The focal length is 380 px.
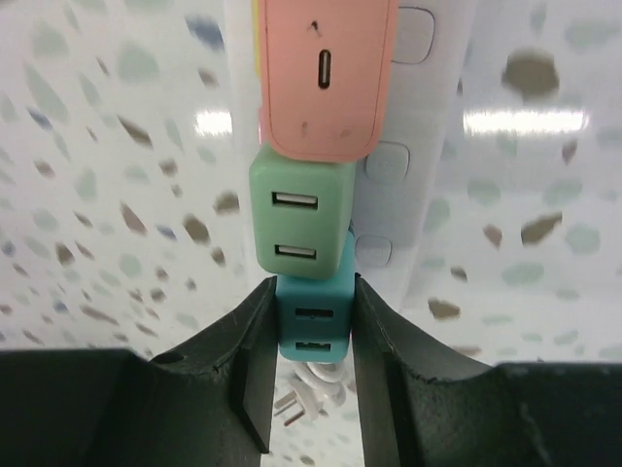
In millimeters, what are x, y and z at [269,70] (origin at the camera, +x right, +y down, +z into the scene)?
(-11, -37, 83)

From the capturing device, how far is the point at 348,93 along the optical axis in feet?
0.28

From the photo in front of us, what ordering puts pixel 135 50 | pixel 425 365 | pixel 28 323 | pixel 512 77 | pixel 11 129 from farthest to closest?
pixel 28 323 → pixel 11 129 → pixel 135 50 → pixel 512 77 → pixel 425 365

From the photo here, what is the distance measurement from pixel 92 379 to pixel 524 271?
20.2 cm

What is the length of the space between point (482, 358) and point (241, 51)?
152mm

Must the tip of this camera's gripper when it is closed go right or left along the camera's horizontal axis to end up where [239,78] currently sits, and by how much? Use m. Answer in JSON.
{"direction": "left", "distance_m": 0.031}

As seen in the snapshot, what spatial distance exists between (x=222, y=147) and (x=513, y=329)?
188mm

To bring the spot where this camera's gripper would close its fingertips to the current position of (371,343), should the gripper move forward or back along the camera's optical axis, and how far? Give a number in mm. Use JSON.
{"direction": "back", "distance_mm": 67}

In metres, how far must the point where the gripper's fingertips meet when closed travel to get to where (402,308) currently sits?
0.09

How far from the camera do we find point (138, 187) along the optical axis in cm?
20.9

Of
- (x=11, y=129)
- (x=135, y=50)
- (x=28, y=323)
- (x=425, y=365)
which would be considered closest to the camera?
(x=425, y=365)

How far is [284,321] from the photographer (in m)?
0.10

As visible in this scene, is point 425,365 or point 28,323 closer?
point 425,365

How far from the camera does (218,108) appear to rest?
17.2cm

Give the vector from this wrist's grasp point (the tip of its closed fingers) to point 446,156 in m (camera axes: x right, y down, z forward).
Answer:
(0.057, -0.054, 0.015)

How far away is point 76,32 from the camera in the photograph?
0.538 feet

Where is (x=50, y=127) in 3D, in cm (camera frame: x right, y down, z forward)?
(-14.0, -5.8, 19.7)

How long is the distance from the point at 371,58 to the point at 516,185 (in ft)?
0.38

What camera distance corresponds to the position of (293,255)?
0.12 metres

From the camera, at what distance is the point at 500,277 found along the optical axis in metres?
0.20

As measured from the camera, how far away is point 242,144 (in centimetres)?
18.0

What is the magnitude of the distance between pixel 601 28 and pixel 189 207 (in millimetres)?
194

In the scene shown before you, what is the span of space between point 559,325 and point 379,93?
0.623ft

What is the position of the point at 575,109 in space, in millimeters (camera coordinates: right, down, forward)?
(98, -49, 144)

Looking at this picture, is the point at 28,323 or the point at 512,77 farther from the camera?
the point at 28,323

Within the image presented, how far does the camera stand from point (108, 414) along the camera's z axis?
32mm

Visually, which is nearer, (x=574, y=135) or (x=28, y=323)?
(x=574, y=135)
